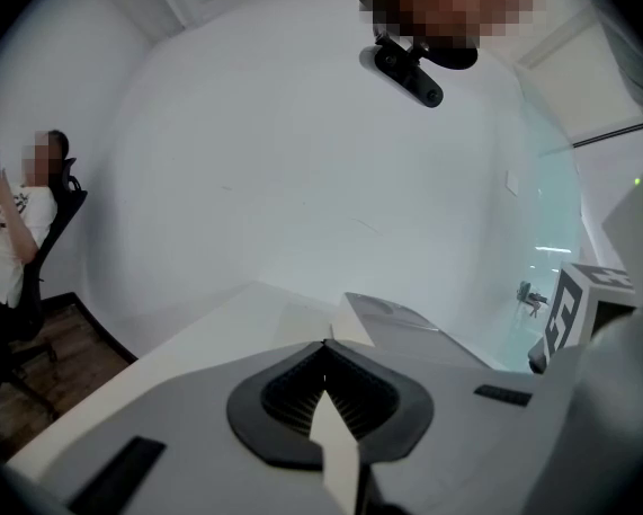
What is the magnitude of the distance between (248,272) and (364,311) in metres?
0.386

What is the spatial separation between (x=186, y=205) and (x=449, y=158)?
3.020ft

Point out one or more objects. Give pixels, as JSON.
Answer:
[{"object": "person", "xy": [11, 242]}]

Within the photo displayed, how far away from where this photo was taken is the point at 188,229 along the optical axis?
489mm

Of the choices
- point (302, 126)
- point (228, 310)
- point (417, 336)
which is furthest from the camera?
point (302, 126)

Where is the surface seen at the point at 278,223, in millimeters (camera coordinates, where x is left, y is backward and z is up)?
(127, -492, 101)

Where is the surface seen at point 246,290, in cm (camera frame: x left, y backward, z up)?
(20.1, -42.6, -8.7)

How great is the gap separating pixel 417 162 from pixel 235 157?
0.578m

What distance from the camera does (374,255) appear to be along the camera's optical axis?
0.505 meters

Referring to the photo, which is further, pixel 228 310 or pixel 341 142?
pixel 341 142

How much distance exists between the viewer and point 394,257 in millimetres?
505

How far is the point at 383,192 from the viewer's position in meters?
0.478

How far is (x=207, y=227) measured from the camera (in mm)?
490

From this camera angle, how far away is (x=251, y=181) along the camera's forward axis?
47.4 cm

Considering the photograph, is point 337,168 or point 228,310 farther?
point 337,168

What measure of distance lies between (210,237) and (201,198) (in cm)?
13.4

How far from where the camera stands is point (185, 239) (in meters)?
0.493

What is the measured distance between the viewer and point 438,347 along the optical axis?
0.197 metres
